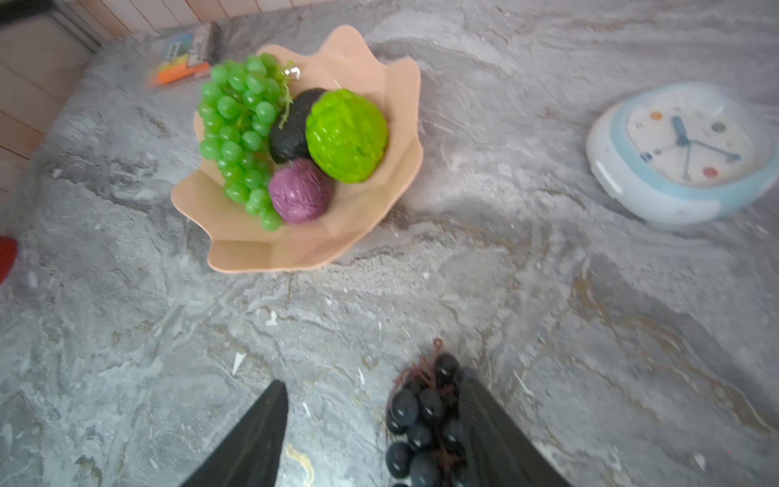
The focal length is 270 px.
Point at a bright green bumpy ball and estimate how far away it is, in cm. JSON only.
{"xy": [347, 134], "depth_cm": 23.0}
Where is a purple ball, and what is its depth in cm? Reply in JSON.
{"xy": [301, 186], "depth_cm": 24.4}
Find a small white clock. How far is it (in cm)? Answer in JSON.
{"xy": [683, 151], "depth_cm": 19.5}
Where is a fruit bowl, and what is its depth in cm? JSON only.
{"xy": [247, 249], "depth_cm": 25.1}
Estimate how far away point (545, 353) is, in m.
0.20
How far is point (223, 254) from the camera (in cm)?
23.6
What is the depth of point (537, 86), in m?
0.28
